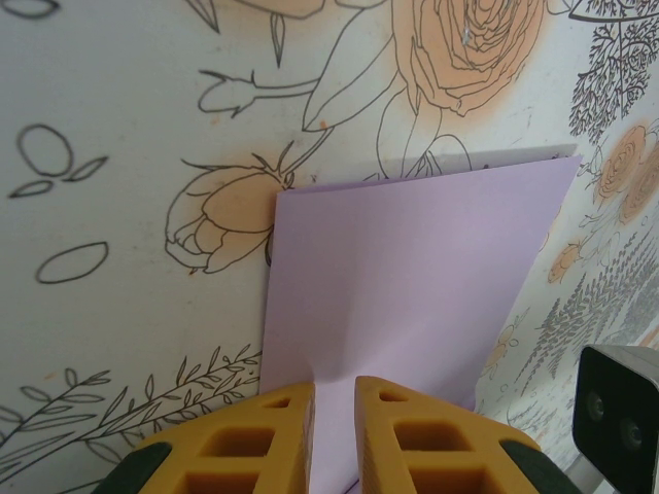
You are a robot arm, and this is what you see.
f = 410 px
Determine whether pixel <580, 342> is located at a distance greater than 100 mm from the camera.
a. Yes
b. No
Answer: a
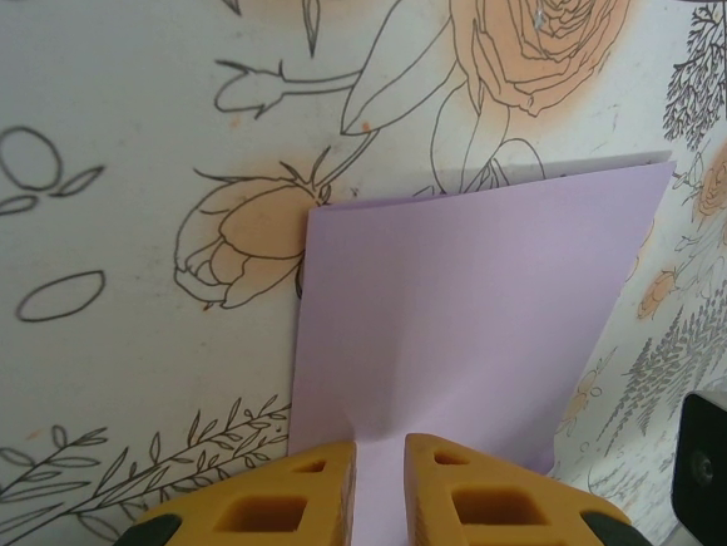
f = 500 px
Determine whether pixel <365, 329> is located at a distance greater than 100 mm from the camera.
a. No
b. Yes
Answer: a
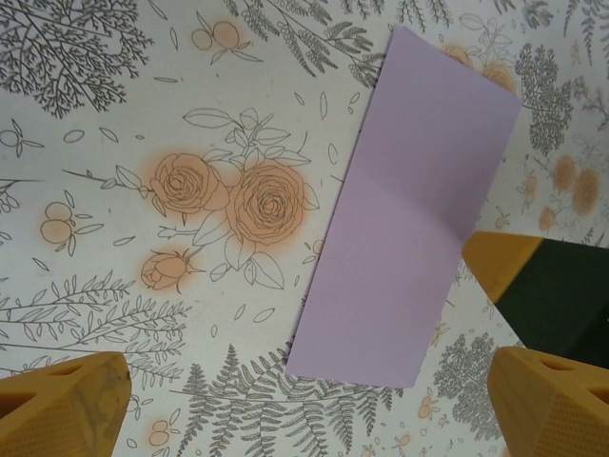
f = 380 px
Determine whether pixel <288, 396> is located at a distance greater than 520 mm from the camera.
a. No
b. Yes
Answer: a
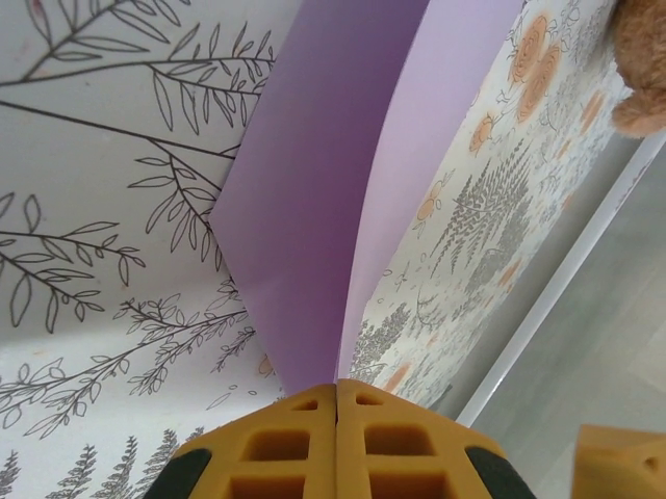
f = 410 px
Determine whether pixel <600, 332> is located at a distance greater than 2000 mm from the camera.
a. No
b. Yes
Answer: a
